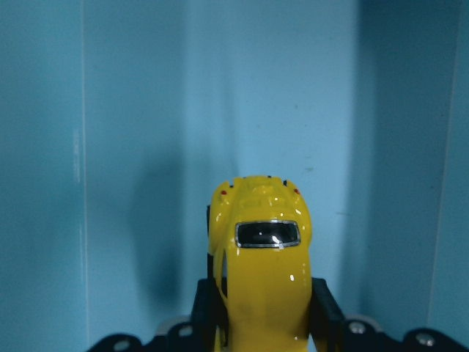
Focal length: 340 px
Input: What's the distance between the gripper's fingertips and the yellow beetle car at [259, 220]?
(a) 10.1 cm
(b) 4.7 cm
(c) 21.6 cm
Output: (b)
